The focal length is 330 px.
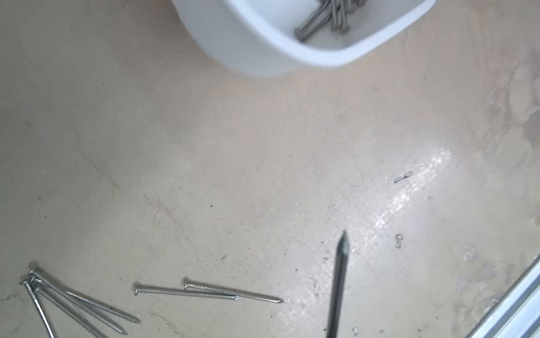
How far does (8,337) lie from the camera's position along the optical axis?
0.262m

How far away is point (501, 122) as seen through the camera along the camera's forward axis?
0.234m

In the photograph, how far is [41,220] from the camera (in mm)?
252

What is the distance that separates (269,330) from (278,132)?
144 millimetres

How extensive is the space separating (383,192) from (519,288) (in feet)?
0.509

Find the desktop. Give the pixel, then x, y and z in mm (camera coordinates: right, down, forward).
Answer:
(387, 122), at (90, -34, 237)

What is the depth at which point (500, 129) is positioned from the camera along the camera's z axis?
0.235 metres

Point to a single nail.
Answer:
(338, 284)

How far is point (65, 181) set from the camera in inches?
9.80

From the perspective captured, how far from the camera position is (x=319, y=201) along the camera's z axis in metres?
0.245

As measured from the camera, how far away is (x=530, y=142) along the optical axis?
23.5 centimetres

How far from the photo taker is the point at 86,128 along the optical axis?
24.5 centimetres

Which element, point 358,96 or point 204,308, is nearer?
point 358,96

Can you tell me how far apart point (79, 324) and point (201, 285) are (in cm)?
8.5

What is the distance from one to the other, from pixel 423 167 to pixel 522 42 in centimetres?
12.4

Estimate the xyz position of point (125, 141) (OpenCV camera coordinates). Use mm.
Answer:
(-92, -17, 245)

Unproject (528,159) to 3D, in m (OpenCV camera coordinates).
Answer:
(0.217, -0.008, 0.236)
